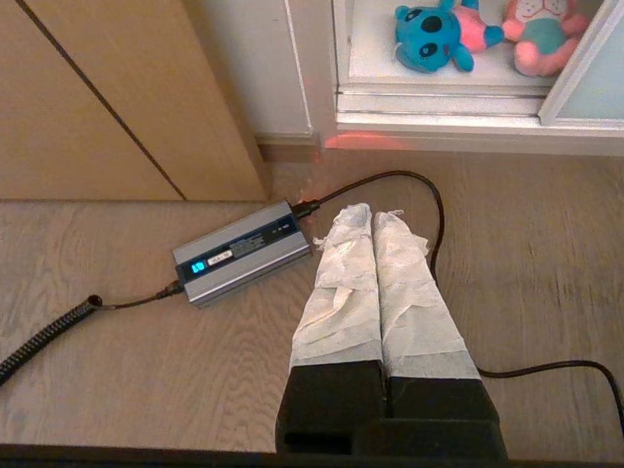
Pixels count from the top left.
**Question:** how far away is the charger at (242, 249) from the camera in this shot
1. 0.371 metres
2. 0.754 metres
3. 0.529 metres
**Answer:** 2

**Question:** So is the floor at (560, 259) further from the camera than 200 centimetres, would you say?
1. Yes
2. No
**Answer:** 2

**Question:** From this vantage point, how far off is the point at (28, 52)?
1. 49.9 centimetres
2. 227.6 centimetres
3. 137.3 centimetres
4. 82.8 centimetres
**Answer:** 1

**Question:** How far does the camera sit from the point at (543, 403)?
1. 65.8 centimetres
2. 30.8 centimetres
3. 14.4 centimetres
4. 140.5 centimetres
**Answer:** 1

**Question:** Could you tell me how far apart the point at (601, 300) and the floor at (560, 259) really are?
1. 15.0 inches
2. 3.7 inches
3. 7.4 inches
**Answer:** 2

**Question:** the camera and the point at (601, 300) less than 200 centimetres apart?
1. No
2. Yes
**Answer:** 2

